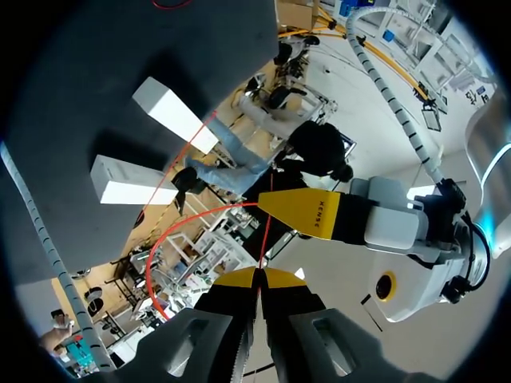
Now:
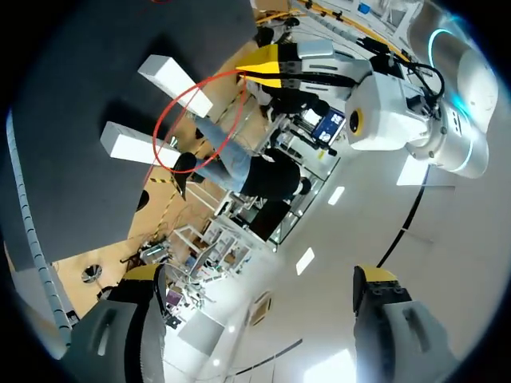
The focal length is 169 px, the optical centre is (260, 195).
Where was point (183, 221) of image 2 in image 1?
[176, 229]
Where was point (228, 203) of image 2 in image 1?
[224, 220]
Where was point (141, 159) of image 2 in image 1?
[134, 202]
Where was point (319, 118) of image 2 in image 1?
hidden
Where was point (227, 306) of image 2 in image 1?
hidden
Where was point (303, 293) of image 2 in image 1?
hidden
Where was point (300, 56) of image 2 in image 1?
[368, 241]
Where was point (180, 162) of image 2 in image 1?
[179, 178]
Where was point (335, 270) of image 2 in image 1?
[324, 296]
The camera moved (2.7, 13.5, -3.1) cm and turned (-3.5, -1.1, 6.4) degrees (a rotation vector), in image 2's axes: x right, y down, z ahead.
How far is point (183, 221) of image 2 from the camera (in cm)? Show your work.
In image 1: (176, 229)
Lens distortion: too large to triangulate
Depth ≈ 310.1 cm
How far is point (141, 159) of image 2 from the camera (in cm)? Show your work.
In image 1: (134, 202)
Lens distortion: too large to triangulate
Depth ≈ 38.9 cm
